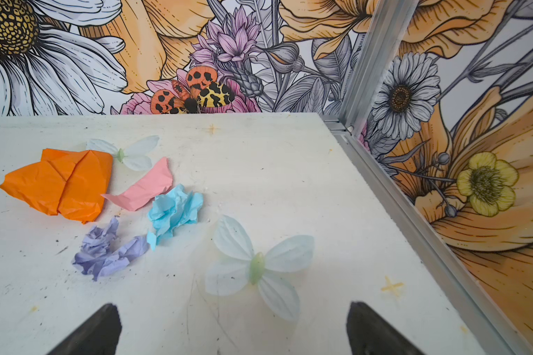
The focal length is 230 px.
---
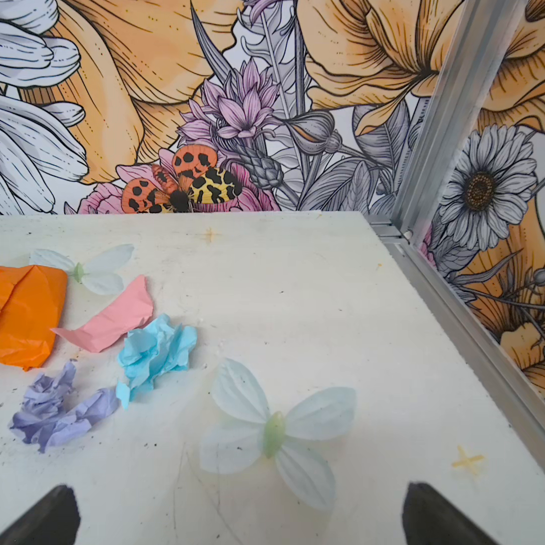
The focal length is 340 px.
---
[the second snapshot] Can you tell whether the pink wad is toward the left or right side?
left
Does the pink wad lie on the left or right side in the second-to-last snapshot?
left
